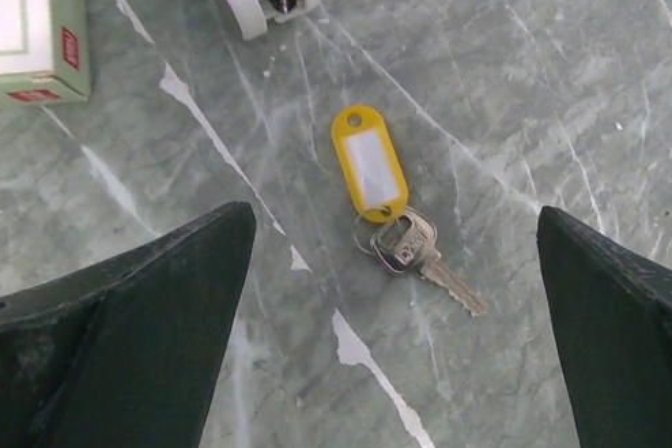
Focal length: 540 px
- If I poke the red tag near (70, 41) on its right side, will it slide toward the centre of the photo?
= no
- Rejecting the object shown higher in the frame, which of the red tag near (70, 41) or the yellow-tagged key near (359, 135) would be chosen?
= the yellow-tagged key
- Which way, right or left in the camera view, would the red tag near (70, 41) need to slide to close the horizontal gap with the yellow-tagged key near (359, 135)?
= right
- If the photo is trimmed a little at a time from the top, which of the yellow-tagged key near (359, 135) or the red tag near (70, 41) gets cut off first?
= the red tag
